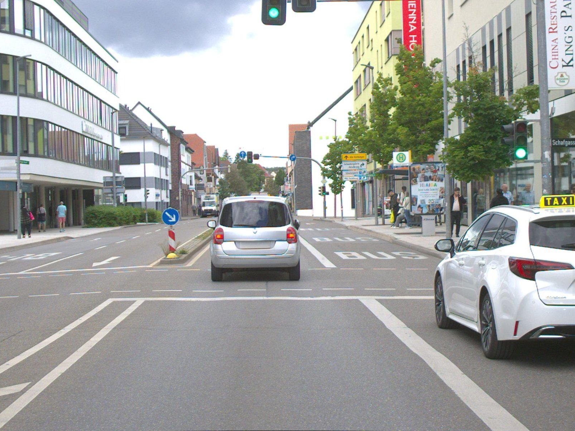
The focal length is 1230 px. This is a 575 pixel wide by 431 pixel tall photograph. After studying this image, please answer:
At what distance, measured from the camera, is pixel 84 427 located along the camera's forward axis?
825cm

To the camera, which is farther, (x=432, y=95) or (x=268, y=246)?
(x=432, y=95)

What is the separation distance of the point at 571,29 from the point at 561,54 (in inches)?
26.7

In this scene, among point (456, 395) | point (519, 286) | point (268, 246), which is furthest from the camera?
point (268, 246)

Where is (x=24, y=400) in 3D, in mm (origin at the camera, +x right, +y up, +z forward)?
(-1967, -1373, 9192)

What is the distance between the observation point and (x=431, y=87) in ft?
149

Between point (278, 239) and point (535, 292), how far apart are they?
37.2 feet

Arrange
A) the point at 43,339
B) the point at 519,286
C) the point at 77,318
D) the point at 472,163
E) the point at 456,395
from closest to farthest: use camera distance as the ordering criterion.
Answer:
the point at 456,395, the point at 519,286, the point at 43,339, the point at 77,318, the point at 472,163

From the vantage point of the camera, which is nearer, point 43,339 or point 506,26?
point 43,339

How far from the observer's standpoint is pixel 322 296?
19.4 meters

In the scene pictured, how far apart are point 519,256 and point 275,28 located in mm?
14768

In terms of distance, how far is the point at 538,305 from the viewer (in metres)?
10.7

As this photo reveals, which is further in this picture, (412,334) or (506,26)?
(506,26)

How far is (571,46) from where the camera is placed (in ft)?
105

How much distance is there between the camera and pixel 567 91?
32023 millimetres

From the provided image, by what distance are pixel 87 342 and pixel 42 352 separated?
0.95 meters

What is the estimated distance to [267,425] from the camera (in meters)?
8.25

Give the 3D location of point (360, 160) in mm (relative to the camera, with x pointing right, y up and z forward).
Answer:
(4719, 3528, 79240)

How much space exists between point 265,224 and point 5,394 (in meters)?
12.6

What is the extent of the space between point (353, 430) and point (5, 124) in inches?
2698

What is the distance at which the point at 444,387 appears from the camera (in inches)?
391

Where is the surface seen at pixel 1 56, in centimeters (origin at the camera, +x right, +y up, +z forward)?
(-1717, 949, 7387)

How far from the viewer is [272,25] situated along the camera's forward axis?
25.0m
